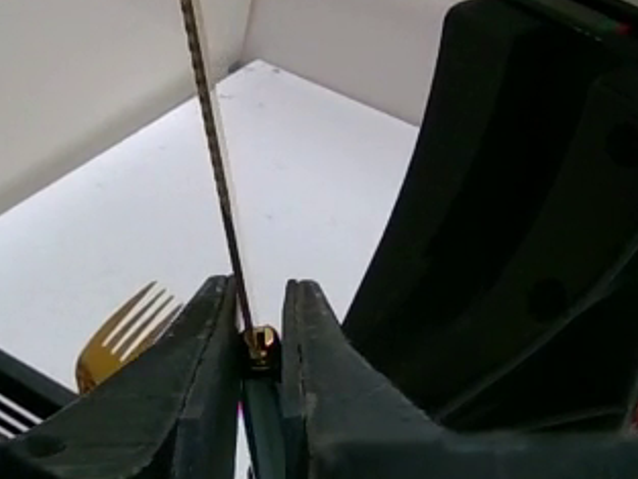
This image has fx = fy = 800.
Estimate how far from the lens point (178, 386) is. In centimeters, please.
9.2cm
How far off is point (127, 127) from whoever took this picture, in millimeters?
776mm
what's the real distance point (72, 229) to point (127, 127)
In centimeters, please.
16.2cm
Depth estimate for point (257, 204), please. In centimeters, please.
72.8cm
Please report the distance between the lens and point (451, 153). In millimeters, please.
170mm
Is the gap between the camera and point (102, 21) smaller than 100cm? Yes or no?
yes
